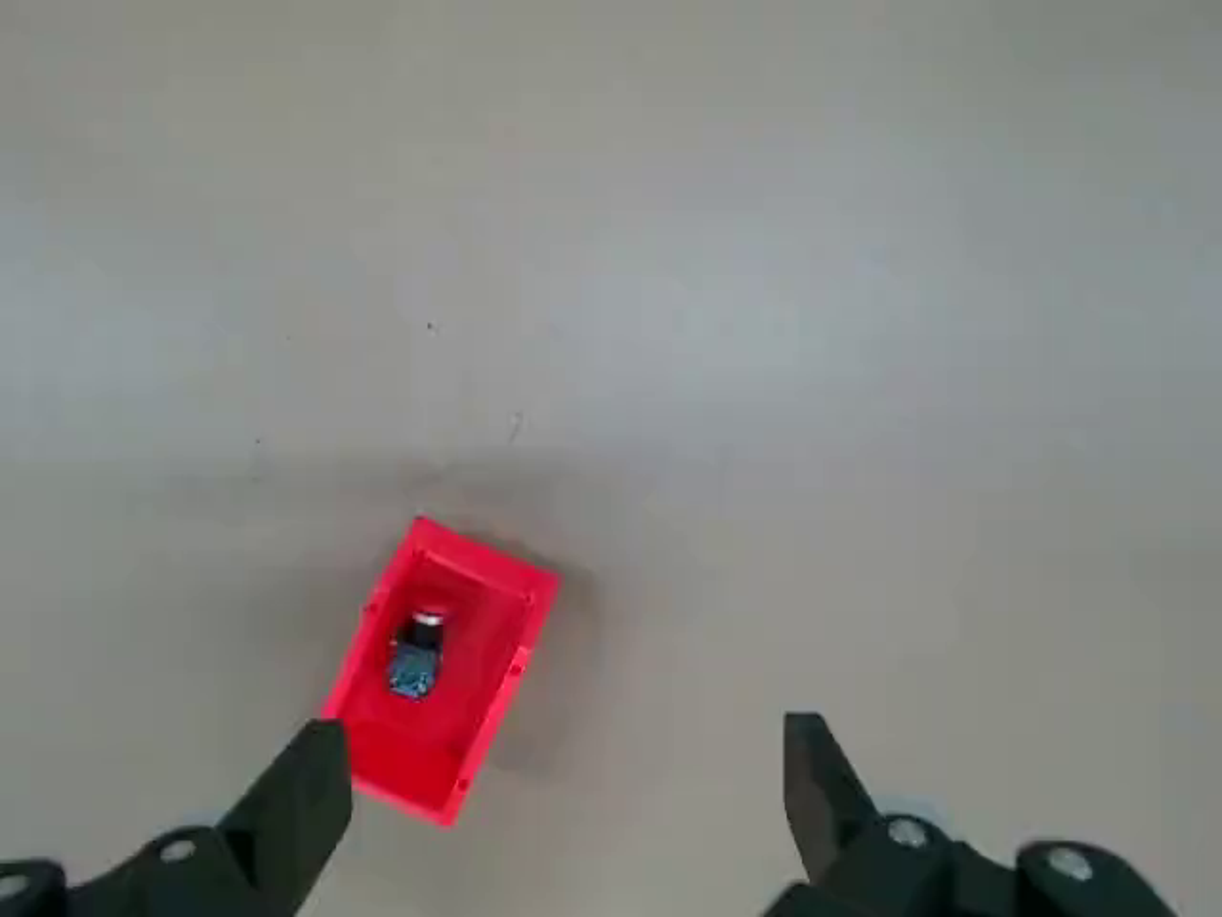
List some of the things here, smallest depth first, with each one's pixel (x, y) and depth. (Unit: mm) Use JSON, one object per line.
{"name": "small blue black object", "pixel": [413, 671], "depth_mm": 543}
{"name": "red plastic tray", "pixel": [424, 757], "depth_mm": 547}

